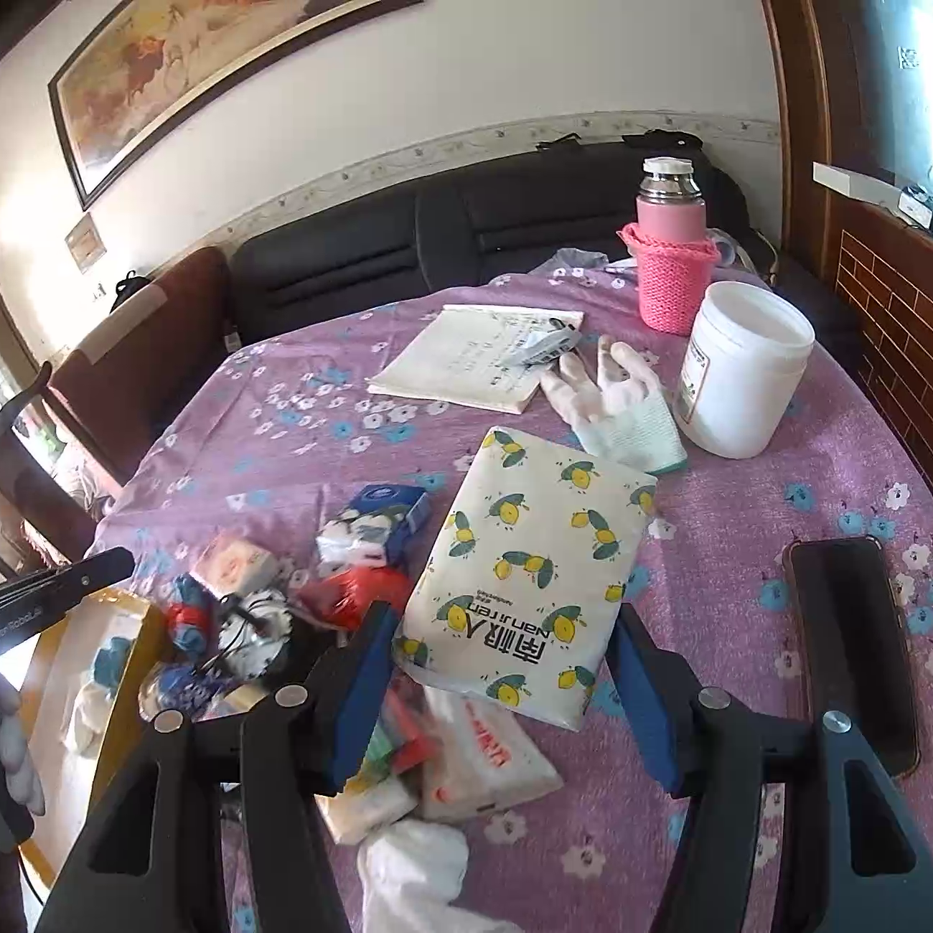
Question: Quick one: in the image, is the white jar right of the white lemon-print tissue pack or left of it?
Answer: right

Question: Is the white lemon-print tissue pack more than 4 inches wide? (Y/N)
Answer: N

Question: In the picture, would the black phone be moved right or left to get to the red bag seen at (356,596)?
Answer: left

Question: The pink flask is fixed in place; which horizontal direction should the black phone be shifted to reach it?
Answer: left

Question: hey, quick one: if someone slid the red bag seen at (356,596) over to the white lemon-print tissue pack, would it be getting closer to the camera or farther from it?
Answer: closer

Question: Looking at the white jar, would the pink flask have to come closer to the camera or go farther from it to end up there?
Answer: closer

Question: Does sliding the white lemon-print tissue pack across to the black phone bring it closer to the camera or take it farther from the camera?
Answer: farther

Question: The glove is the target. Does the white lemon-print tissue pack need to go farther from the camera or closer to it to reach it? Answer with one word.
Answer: farther

